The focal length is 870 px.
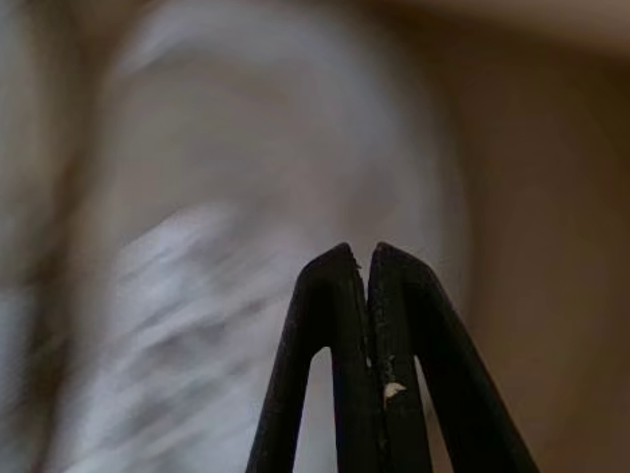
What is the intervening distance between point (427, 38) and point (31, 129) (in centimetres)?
12.6

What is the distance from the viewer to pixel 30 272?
0.28 m

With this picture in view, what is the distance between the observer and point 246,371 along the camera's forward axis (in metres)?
0.22

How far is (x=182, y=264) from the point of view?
22.2cm

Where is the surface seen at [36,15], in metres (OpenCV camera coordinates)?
(-0.088, -0.069, 0.274)

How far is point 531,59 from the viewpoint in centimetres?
25.2

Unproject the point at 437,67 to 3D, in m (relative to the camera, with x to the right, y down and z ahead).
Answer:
(0.036, -0.049, 0.260)

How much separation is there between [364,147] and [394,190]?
0.01 meters

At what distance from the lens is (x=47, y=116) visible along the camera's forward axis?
27.9 cm

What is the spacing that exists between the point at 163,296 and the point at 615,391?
136 millimetres

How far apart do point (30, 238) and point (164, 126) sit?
3.35 inches

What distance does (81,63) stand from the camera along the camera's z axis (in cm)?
28.6

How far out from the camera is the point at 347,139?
21.5 centimetres

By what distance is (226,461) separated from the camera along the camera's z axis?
0.23 m

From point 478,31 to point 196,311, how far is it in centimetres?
11.3

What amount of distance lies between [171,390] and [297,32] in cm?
9.7

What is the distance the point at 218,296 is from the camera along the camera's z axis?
0.727ft

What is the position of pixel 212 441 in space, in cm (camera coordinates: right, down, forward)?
(-2.7, 5.5, 22.6)
